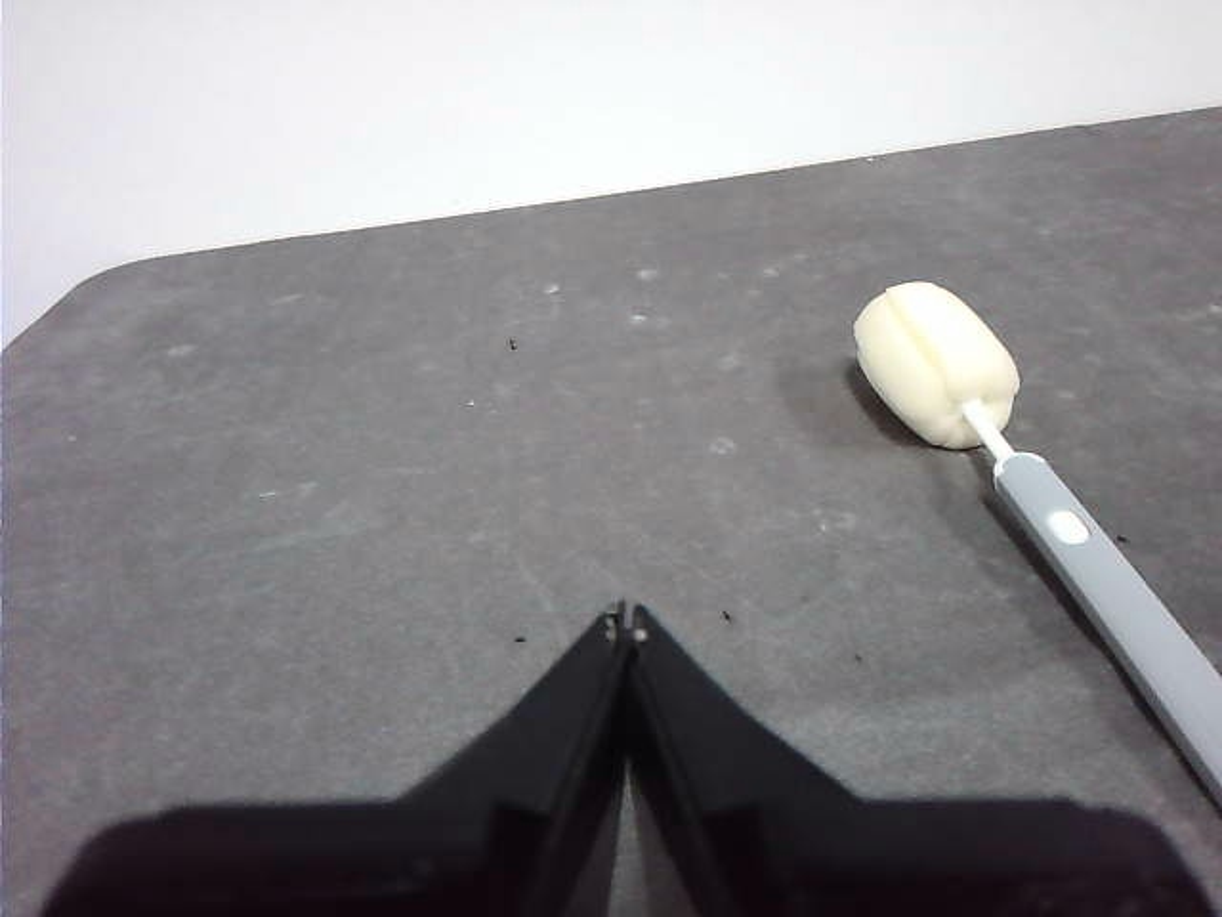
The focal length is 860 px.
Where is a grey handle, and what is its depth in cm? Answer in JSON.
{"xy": [1173, 673], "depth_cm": 24.2}
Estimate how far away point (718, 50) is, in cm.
69.0
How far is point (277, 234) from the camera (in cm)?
71.6
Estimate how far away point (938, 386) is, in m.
0.353
